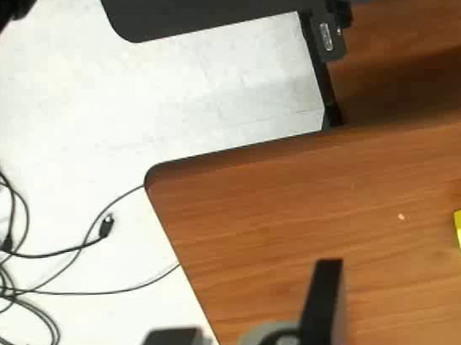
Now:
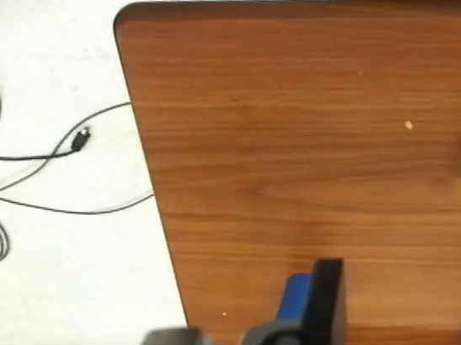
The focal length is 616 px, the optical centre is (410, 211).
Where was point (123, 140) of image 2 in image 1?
[145, 219]
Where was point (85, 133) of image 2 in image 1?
[109, 219]
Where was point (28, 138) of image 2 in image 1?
[58, 234]
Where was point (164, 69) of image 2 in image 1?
[192, 212]
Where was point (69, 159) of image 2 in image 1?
[99, 246]
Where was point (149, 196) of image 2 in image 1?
[177, 265]
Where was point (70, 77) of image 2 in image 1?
[85, 173]
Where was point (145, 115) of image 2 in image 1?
[182, 249]
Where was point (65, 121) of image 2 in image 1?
[88, 212]
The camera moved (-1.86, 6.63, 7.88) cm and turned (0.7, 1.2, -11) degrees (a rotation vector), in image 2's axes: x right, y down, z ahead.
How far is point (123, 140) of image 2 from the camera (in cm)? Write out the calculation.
Match in image 1: (145, 219)
Lens distortion: small
Without the rotation = (145, 219) rotated by (-0.7, -1.2, 11) degrees = (132, 174)
Shift in y = 174 - 140 = 34 px
Pixels from centre = 174 - 211 = -37 px
Depth = (focal length * move down - pixels from centre * move ahead) / shift = (616 * 6.63 - (-37) * 7.88) / 34 = (4084.08 - (-291.56)) / 34 = 4375.64 / 34 = 128.7 cm
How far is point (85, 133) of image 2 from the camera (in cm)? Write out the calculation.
Match in image 1: (109, 219)
Lens distortion: small
Without the rotation = (109, 219) rotated by (-0.7, -1.2, 11) degrees = (96, 167)
Shift in y = 167 - 133 = 34 px
Pixels from centre = 167 - 211 = -44 px
Depth = (focal length * move down - pixels from centre * move ahead) / shift = (616 * 6.63 - (-44) * 7.88) / 34 = (4084.08 - (-346.72)) / 34 = 4430.8 / 34 = 130.3 cm
